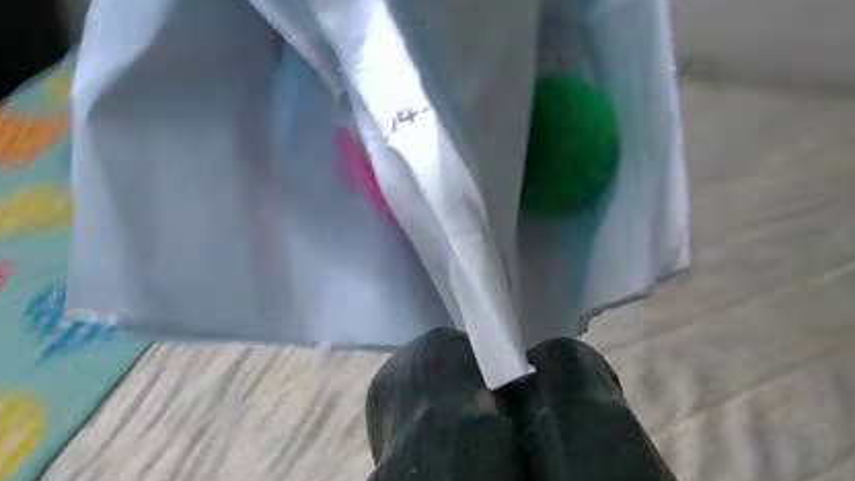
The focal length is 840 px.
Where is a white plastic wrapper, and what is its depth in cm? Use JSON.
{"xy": [294, 13], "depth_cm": 11.0}
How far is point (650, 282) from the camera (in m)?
0.123
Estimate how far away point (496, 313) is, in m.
0.091
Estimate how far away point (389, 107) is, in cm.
10.4
